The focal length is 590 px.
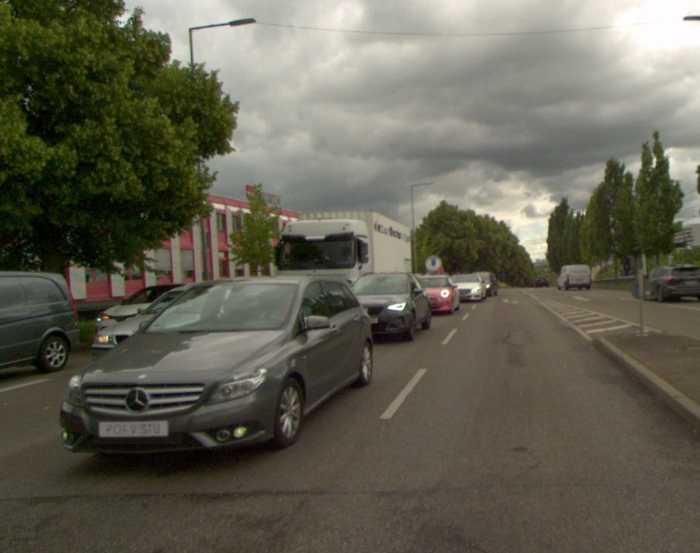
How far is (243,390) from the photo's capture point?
524cm

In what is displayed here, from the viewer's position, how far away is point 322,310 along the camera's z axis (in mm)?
7107

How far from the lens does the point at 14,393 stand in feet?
35.7

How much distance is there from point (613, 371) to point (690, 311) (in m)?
10.5

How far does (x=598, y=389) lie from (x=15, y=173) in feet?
40.2

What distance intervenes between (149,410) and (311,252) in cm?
1536

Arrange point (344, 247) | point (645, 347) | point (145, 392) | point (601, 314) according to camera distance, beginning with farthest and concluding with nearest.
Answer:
point (344, 247) > point (601, 314) > point (645, 347) > point (145, 392)

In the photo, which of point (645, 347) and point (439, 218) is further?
point (439, 218)

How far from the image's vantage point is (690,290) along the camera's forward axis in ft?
61.6

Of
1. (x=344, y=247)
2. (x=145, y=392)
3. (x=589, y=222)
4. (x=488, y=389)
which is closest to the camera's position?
(x=145, y=392)

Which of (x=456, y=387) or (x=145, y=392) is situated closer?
(x=145, y=392)

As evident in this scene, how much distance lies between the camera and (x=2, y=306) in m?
11.4

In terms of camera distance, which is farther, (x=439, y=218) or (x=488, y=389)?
(x=439, y=218)

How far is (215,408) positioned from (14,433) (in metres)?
3.85

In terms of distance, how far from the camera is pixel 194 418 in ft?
16.4

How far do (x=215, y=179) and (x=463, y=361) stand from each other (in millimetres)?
14315

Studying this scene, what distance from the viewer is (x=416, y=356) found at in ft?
37.6

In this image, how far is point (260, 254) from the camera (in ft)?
101

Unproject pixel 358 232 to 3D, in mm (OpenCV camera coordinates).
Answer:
(483, -1360, 18966)

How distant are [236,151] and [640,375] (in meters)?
15.5

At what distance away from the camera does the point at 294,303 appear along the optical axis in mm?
6585

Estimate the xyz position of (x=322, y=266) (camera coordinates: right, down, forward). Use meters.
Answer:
(-0.57, -0.30, 18.70)

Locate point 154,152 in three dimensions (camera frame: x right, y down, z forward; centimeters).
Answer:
(-458, -313, 1658)
